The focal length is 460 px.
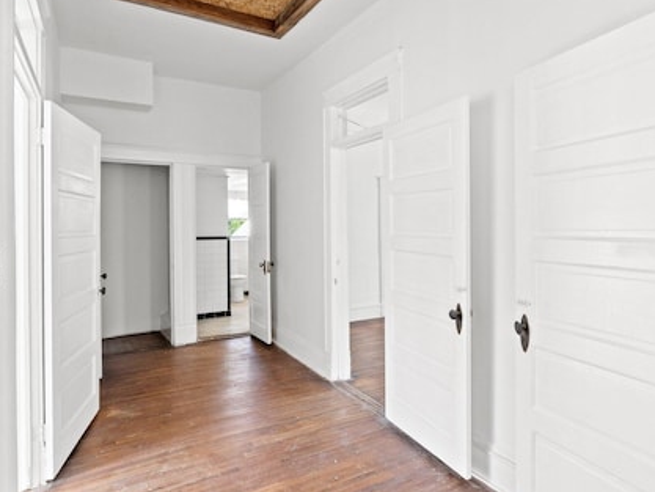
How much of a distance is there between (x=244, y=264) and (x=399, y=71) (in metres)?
7.22

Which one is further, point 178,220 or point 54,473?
point 178,220

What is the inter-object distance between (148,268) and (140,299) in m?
0.39

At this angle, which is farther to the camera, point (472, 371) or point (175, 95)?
point (175, 95)

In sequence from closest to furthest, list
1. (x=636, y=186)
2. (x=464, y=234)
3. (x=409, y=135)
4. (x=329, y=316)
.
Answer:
(x=636, y=186) → (x=464, y=234) → (x=409, y=135) → (x=329, y=316)

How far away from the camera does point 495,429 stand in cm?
228

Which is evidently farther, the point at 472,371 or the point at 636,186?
the point at 472,371

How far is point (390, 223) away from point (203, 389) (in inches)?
83.3

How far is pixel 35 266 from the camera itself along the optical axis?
2523 mm

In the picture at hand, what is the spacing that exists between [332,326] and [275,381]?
67cm

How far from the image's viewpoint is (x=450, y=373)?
2.37 metres

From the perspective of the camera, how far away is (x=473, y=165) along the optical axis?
2.38 metres

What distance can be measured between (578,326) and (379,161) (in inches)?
206

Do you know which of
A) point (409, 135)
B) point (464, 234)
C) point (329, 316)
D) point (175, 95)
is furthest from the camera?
point (175, 95)

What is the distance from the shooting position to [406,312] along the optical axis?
2774 mm

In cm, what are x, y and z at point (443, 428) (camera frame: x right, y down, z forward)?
(64, 99, 245)

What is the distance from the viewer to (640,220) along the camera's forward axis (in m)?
1.40

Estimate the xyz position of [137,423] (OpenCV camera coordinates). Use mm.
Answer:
(-1248, 1182, 3218)

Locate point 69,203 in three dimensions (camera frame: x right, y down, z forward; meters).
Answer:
(-1.50, -0.25, 2.85)

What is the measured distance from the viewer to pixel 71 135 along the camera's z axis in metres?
2.87

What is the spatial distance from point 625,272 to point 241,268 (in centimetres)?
857

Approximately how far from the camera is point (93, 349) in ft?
10.7

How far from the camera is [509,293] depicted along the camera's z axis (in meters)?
2.18
